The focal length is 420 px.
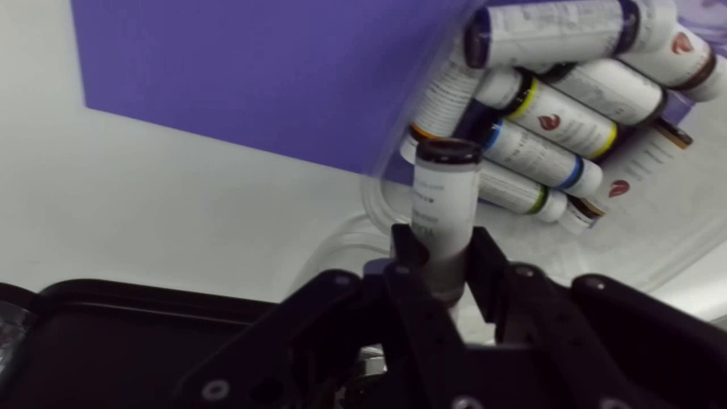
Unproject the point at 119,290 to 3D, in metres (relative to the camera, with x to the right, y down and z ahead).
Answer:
(-0.194, 0.066, 0.329)

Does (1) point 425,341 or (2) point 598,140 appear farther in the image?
(2) point 598,140

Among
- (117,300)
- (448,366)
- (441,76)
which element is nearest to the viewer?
(448,366)

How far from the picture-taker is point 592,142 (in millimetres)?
217

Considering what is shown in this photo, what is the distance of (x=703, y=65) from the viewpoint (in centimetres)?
19.4

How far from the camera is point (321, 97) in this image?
232 millimetres

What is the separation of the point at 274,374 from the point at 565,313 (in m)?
0.068

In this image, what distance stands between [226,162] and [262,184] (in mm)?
25

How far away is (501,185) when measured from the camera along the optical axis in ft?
0.771

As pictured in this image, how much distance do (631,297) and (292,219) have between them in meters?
0.214

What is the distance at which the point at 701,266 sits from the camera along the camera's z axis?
1.032 ft

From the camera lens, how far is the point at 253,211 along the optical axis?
28.4 centimetres

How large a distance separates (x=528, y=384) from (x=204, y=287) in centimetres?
29.8

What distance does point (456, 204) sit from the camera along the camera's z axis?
0.145 m

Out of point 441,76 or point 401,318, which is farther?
point 441,76

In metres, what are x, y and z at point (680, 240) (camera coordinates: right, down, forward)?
(0.225, 0.024, 0.298)

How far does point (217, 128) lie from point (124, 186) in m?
0.082

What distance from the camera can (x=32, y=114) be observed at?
0.241 meters

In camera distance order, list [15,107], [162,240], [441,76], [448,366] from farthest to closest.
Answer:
[162,240] → [15,107] → [441,76] → [448,366]

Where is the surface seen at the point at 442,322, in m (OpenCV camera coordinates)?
(0.018, 0.027, 0.096)

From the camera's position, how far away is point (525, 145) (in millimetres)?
221

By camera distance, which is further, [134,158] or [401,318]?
[134,158]

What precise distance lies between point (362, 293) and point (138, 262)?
0.259 meters
